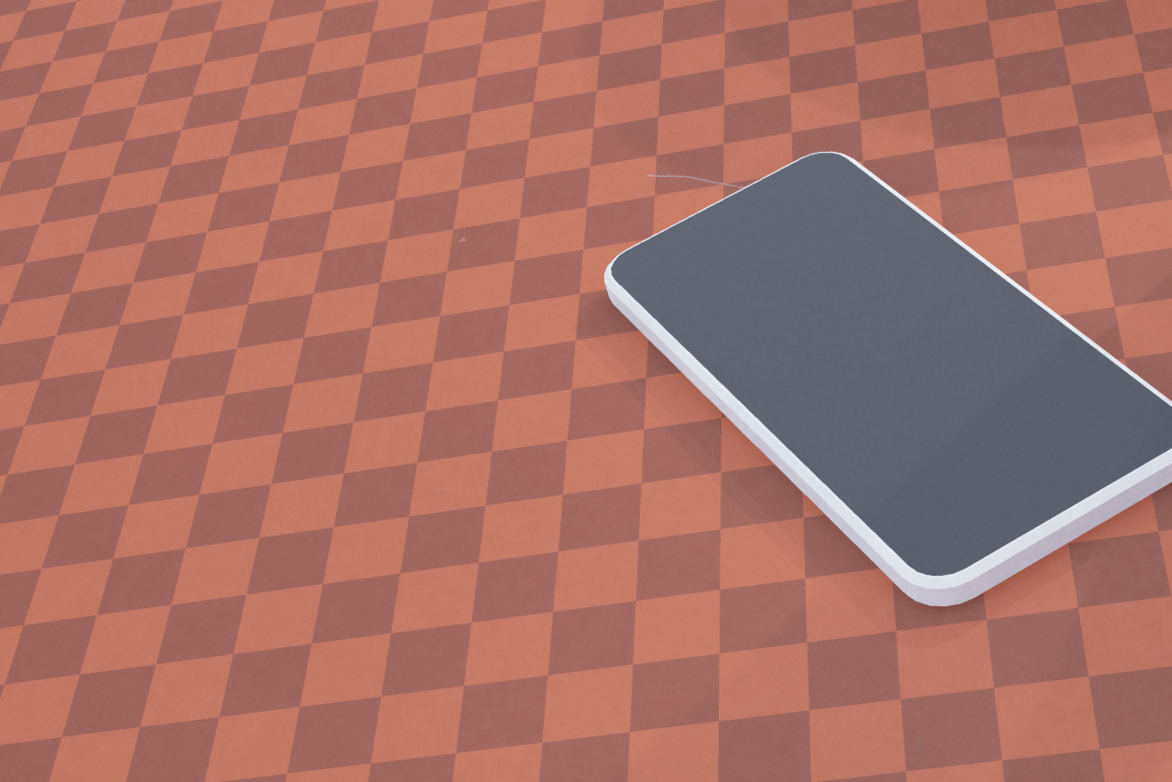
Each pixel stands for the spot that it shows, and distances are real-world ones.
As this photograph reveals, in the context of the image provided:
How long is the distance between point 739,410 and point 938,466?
0.165ft

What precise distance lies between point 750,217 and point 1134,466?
0.429ft

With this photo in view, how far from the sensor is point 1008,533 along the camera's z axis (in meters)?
0.459

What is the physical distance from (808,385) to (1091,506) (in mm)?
74

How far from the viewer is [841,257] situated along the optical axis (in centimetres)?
53.8

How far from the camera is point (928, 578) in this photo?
1.494 ft

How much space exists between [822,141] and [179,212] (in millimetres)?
180

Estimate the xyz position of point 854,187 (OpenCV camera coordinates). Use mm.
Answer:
(65, -49, 558)

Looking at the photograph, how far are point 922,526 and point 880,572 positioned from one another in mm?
13

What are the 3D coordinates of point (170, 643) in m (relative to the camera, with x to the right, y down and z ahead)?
(-0.091, 0.055, 0.506)

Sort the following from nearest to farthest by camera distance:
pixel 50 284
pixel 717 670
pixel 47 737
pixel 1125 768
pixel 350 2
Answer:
1. pixel 1125 768
2. pixel 717 670
3. pixel 47 737
4. pixel 50 284
5. pixel 350 2

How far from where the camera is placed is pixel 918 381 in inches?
19.66

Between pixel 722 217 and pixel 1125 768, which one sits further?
pixel 722 217

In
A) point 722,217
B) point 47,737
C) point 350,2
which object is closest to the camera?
point 47,737

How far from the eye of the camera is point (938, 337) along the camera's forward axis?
1.669ft

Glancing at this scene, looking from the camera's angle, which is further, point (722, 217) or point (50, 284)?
point (50, 284)

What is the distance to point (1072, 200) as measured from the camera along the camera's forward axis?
1.794 feet

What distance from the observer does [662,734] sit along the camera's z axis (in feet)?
1.483

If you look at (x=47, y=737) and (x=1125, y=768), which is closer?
(x=1125, y=768)

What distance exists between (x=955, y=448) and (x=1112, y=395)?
3.5 cm

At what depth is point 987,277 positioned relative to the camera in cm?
52.0

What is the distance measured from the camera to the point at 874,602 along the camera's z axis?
1.526 feet

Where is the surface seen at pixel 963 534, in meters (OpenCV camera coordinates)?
(0.076, 0.029, 0.462)
